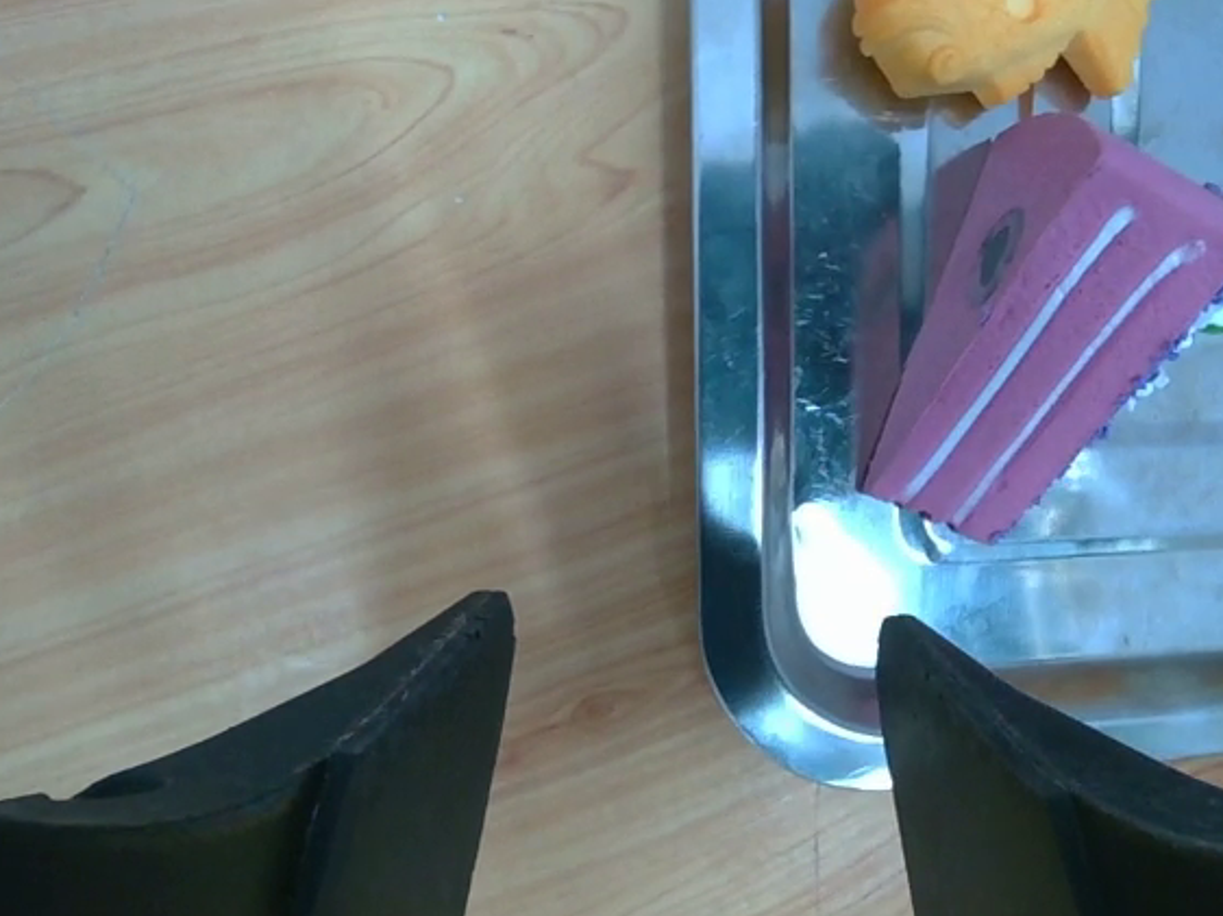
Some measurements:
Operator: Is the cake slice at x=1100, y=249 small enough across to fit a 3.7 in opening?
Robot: Yes
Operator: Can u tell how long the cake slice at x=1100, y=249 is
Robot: It comes to about 6.8 cm.
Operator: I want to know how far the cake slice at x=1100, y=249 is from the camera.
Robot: I'd say 14.0 cm.
